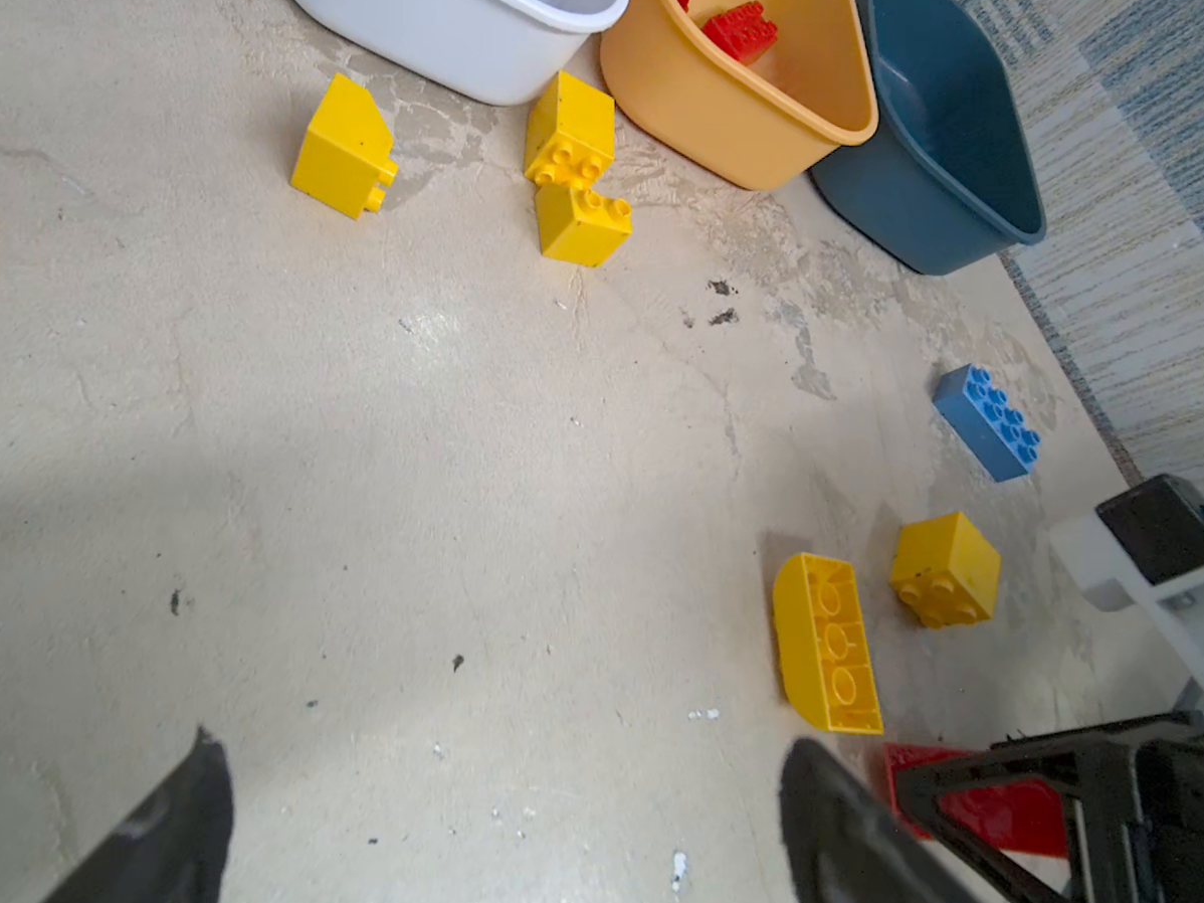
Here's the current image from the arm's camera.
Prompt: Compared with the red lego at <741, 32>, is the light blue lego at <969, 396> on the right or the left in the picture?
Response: right

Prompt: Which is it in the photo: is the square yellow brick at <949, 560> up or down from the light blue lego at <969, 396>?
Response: down

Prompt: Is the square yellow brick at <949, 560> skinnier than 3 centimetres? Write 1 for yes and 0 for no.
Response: 0

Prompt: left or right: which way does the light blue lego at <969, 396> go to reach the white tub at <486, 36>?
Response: left

